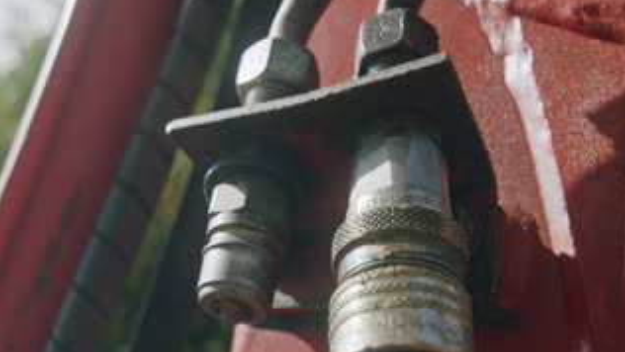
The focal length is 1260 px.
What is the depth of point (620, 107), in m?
0.366
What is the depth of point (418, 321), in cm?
29.5
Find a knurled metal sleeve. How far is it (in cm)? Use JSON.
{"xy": [400, 224], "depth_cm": 31.3}
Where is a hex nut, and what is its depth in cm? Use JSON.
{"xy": [394, 40], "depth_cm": 35.8}
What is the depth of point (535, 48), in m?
0.389
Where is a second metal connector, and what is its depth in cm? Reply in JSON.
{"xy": [400, 277], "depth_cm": 30.5}
